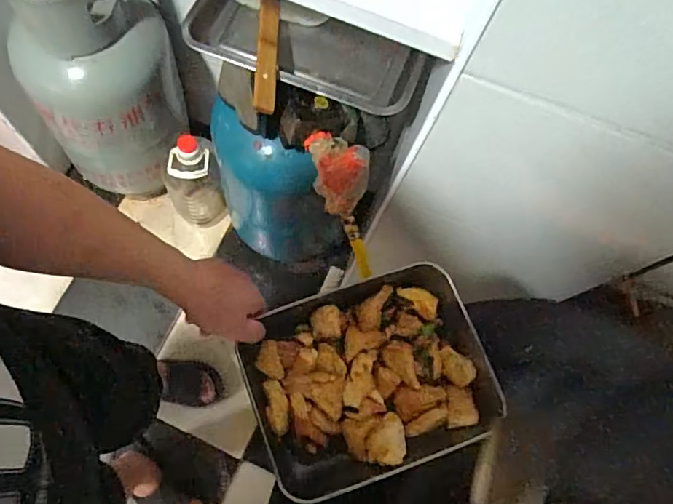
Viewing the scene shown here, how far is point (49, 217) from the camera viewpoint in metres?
0.402

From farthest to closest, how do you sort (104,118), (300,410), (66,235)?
1. (104,118)
2. (300,410)
3. (66,235)

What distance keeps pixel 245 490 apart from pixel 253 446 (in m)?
0.095

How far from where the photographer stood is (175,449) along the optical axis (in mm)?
1178

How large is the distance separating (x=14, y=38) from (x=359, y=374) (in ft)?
2.789

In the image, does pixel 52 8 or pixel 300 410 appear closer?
pixel 300 410

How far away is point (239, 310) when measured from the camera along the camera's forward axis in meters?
0.530

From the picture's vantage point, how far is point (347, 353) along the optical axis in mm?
589

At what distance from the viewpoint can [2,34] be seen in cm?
96.7

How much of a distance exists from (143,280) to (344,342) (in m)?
0.236

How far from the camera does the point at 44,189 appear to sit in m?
0.394

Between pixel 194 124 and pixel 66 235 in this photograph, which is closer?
pixel 66 235

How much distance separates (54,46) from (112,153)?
11.58 inches

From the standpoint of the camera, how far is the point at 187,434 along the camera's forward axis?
1198mm

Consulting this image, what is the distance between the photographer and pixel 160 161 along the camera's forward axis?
1190 millimetres

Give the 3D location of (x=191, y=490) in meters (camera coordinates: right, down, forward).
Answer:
(-0.327, 0.537, 1.150)

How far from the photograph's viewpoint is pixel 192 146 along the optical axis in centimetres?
112.2

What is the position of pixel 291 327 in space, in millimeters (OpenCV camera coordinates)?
(-51, 86, 593)

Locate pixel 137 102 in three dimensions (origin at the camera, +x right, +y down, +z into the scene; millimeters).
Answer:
(-405, -305, 1035)

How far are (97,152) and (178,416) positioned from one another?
63.9 cm

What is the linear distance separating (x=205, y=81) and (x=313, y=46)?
0.378 m

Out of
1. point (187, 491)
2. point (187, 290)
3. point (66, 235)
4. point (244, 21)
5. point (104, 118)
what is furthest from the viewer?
point (187, 491)

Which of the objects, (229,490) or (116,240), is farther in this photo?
(229,490)
